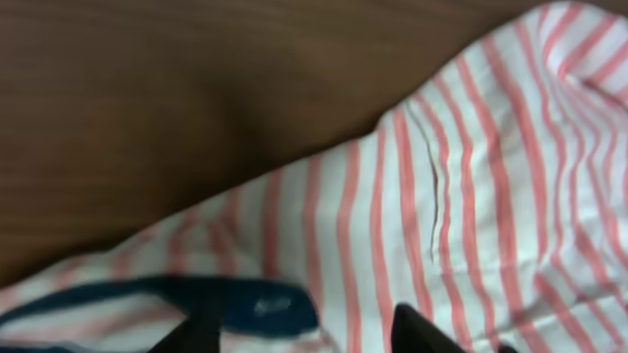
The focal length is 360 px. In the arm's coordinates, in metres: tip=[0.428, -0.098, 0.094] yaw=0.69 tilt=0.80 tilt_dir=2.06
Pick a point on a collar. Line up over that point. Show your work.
Collar: pixel (262, 308)
Spot straight below the gripper: (261, 318)
Gap right in the image ≈ 0.000 m
Gap up in the image ≈ 0.004 m
Image right, in the arm's axes = (cos(yaw), sin(yaw)) = (cos(0.69), sin(0.69)) = (0.771, 0.637)
Image up, in the arm's axes = (-sin(yaw), cos(yaw)) = (-0.637, 0.771)
Move = gap right · image right + gap up · image up = 0.000 · (0.771, 0.637) + 0.004 · (-0.637, 0.771) = (-0.003, 0.003) m
Goal = tip + move = (0.428, -0.098) + (-0.003, 0.003) = (0.425, -0.095) m
Distance to move = √((-0.003)² + 0.003²) = 0.004 m
Lined up before moving (within 0.02 m)? 0.004 < 0.02, so yes
